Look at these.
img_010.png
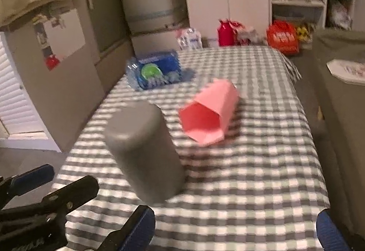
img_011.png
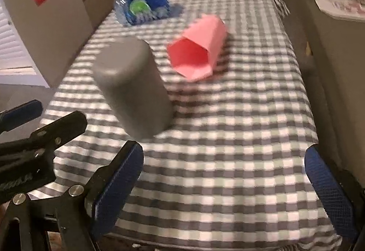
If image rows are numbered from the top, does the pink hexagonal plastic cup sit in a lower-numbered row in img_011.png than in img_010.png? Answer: Yes
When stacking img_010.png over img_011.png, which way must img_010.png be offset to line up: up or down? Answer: Up
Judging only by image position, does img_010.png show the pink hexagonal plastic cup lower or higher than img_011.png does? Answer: Lower
